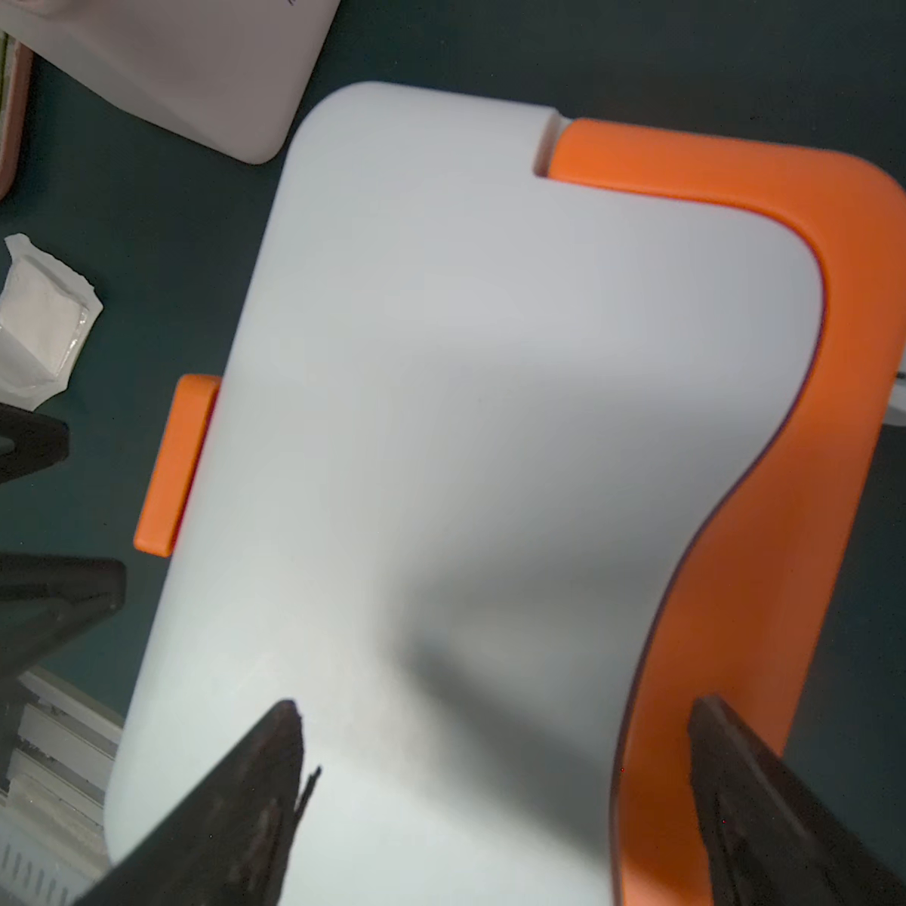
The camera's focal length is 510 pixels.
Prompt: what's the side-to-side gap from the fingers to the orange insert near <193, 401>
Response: 0.083 m left to line up with the orange insert near <193, 401>.

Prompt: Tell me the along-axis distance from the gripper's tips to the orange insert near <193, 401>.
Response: 0.070 m more.

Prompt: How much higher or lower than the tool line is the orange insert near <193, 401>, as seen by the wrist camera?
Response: Move 0.034 m up.

